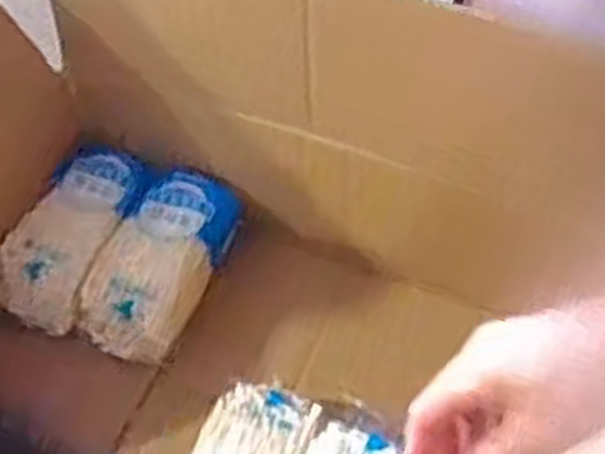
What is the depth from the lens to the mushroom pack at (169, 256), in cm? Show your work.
Edges: (204, 175), (107, 354)
Physical size across the line of sight ≈ 17.3 cm
Size in the image = sqrt((204 - 107)^2 + (354 - 175)^2) = 204 px
Focal length ≈ 990 px
Distance from the camera = focal length * physical size / size in the image = 990 * 17.3 / 204 = 84.0 cm
